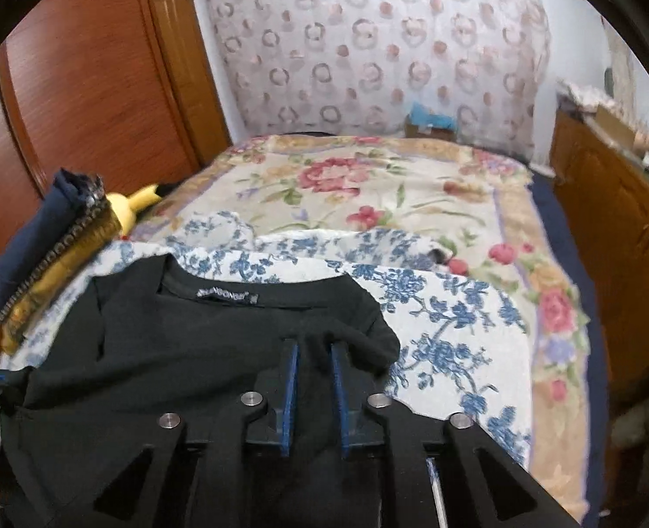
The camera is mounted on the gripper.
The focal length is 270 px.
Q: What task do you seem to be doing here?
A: It looks like handling or folding a black garment laid out on a bed.
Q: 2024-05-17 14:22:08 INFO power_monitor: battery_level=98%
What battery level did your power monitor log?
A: 98%
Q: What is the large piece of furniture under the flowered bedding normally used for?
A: It is normally used for sleeping or resting on.
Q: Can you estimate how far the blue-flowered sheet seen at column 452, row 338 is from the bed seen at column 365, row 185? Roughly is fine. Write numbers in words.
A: seventy-five centimetres
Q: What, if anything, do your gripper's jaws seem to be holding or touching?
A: Seemingly the black garment
